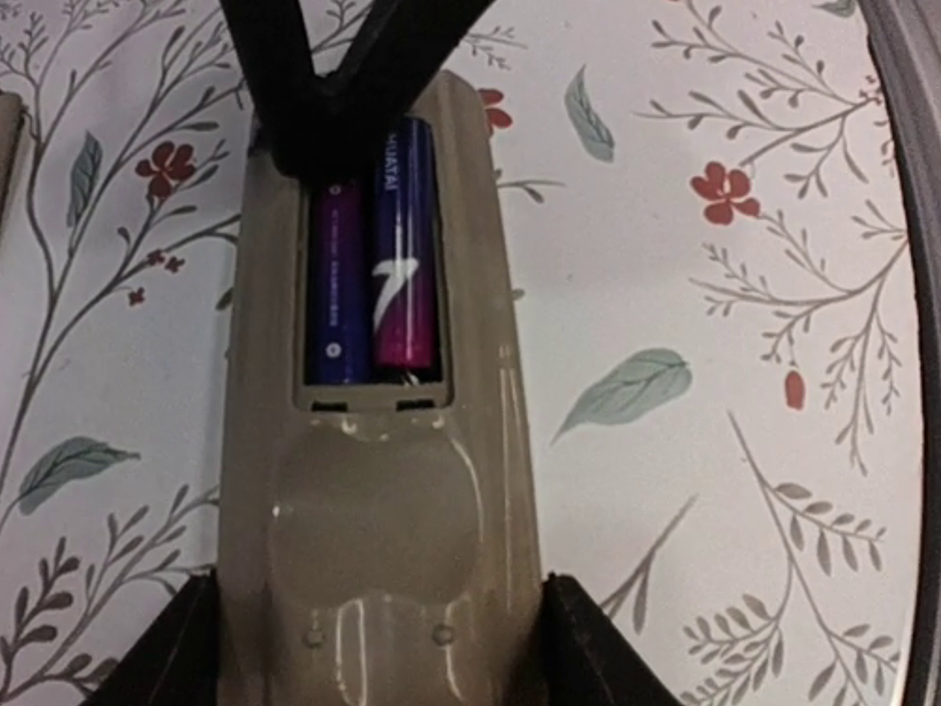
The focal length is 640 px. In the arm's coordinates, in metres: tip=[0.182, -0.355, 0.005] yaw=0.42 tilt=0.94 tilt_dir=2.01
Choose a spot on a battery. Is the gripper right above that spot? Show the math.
Battery: pixel (404, 184)
Where the gripper would land: (381, 608)
Error right in the picture ≈ 0.005 m
Error up in the picture ≈ 0.067 m
Picture right, in the arm's axes = (cos(yaw), sin(yaw)) = (cos(0.42), sin(0.42)) = (0.913, 0.408)
Picture up, in the arm's axes = (-sin(yaw), cos(yaw)) = (-0.408, 0.913)
Move = error right · picture right + error up · picture up = 0.005 · (0.913, 0.408) + 0.067 · (-0.408, 0.913) = (-0.023, 0.063) m
Goal = tip + move = (0.182, -0.355) + (-0.023, 0.063) = (0.159, -0.292) m
Length of the move = √((-0.023)² + 0.063²) = 0.067 m
Lined up (within 0.02 m)? 0.067 ≥ 0.02, so no
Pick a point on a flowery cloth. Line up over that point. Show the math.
Flowery cloth: pixel (2, 453)
Where the gripper would land: (381, 608)
Error right in the picture ≈ -0.076 m
Error up in the picture ≈ 0.024 m
Picture right, in the arm's axes = (cos(yaw), sin(yaw)) = (cos(0.42), sin(0.42)) = (0.913, 0.408)
Picture up, in the arm's axes = (-sin(yaw), cos(yaw)) = (-0.408, 0.913)
Move = error right · picture right + error up · picture up = -0.076 · (0.913, 0.408) + 0.024 · (-0.408, 0.913) = (-0.079, -0.009) m
Goal = tip + move = (0.182, -0.355) + (-0.079, -0.009) = (0.103, -0.364) m
Length of the move = √((-0.079)² + (-0.009)²) = 0.080 m
Lined up before moving (within 0.02 m)? 0.080 ≥ 0.02, so no
